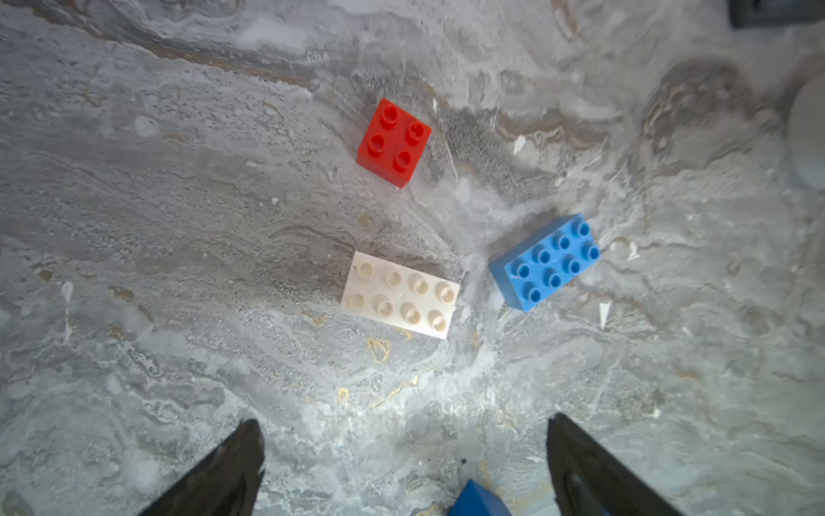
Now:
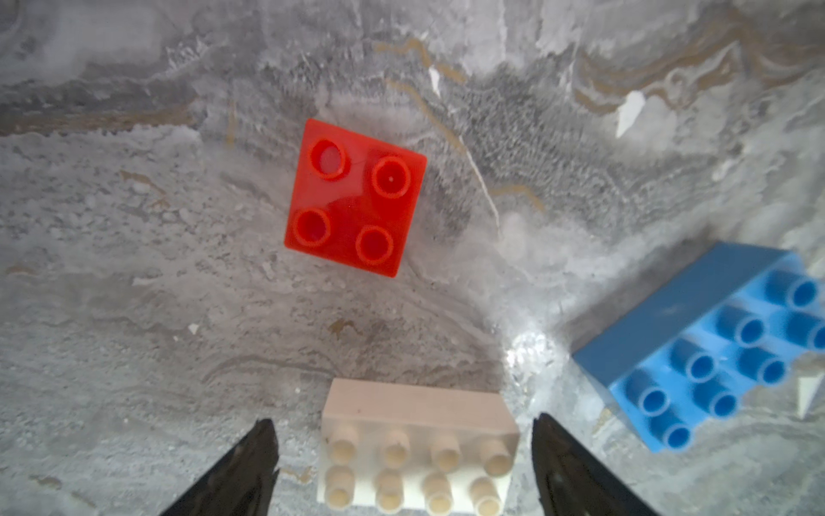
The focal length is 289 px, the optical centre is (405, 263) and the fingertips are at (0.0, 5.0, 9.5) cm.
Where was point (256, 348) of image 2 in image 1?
[311, 222]
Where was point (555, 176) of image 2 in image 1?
[485, 165]
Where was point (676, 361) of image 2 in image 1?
[534, 255]
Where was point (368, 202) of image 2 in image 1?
[403, 140]
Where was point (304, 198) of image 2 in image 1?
[375, 129]
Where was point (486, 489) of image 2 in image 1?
[439, 315]
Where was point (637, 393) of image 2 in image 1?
[517, 267]
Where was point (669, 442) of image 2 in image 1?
[531, 298]
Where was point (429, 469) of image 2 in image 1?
[410, 294]
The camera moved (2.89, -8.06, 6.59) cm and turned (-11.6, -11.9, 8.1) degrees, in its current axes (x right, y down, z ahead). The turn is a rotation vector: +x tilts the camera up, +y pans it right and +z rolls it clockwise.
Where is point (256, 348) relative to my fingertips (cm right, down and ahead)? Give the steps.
Same point in image 1: (311, 222)
Lens distortion: small
Without the rotation = (311, 222) rotated by (11.6, 11.9, -8.1) degrees = (362, 173)
Shift in y = 173 − 348 = -175 px
Pixels from centre = 173 − 263 = -90 px
Depth = (focal length × move down − pixels from centre × move ahead) / shift = (289 × (-8.06) − (-90) × 6.59) / (-175) = (-2329.34 − (-593.1)) / (-175) = -1736.24 / (-175) = 9.9 cm
Right of the camera ≈ -5.1 cm
Down from the camera ≈ 2.7 cm
From the fingertips = (right, down, depth) − fingertips = (-5.1, 2.7, 9.9) − (0.0, 5.0, 9.5) = (-5.1, -2.3, 0.4) cm
If I closed now, would that point be between the fingertips? no
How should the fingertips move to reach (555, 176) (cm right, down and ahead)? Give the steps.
Same point in image 1: (485, 165)
Lens distortion: small
Without the rotation = (485, 165) rotated by (11.6, 11.9, -8.1) degrees = (545, 64)
Shift in y = 64 − 176 = -112 px
Pixels from centre = 64 − 263 = -199 px
Depth = (focal length × move down − pixels from centre × move ahead) / shift = (289 × (-8.06) − (-199) × 6.59) / (-112) = (-2329.34 − (-1311.41)) / (-112) = -1017.93 / (-112) = 9.1 cm
Right of the camera ≈ 4.8 cm
Down from the camera ≈ -2.6 cm
From the fingertips = (right, down, depth) − fingertips = (4.8, -2.6, 9.1) − (0.0, 5.0, 9.5) = (4.8, -7.6, -0.4) cm
If I closed now, would that point be between the fingertips? no
